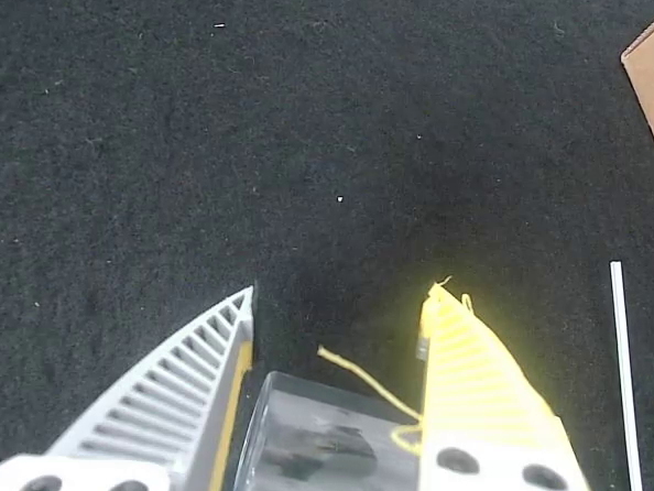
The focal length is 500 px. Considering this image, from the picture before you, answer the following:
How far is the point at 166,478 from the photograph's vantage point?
0.072m

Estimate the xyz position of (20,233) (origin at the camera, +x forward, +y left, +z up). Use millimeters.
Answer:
(183, 113, 4)

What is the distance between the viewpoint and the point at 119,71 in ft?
0.703

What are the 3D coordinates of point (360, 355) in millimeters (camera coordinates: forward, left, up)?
(186, -12, -40)

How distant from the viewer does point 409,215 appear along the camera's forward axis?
21.0 centimetres

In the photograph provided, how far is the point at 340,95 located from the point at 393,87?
0.026m

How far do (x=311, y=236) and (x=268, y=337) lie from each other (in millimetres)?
44

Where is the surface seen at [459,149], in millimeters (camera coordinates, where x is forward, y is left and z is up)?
(226, -60, 43)

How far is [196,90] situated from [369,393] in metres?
0.145

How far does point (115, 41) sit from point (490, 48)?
0.588 ft

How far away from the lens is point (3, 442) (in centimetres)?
15.8

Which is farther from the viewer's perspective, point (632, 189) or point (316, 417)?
point (632, 189)

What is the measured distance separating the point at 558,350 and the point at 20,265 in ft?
0.669

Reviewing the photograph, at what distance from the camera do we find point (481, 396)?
96 mm

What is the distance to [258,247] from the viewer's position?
0.195 meters

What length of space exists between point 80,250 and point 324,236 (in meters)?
0.092

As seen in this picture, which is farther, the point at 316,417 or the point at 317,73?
the point at 317,73

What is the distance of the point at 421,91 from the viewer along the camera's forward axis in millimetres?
235

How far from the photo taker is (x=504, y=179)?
22.4cm

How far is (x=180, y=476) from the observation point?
7.7 cm
